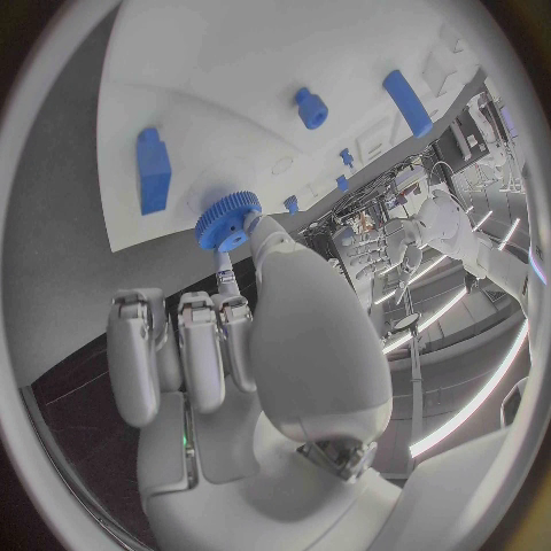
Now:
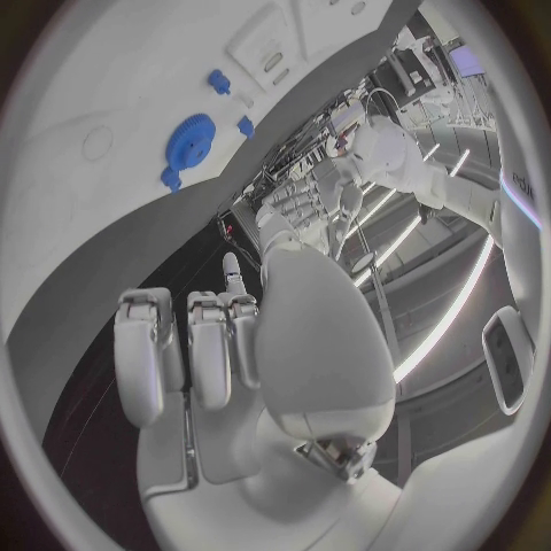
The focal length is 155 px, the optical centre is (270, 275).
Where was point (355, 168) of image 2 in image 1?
[418, 231]
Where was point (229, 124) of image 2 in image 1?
[332, 178]
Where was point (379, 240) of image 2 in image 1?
[424, 306]
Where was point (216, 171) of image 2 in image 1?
[307, 206]
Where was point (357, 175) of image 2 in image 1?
[419, 237]
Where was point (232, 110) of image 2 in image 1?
[340, 170]
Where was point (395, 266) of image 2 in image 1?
[435, 338]
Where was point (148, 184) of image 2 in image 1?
[276, 201]
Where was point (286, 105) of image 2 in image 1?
[368, 168]
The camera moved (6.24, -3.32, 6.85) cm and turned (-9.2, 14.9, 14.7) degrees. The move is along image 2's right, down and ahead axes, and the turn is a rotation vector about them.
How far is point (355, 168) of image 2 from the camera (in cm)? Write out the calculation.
In image 1: (418, 231)
Lens distortion: too large to triangulate
Estimated depth ≈ 22.9 cm
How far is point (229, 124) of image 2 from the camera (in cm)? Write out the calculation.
In image 1: (332, 178)
Lens distortion: too large to triangulate
Estimated depth ≈ 16.8 cm
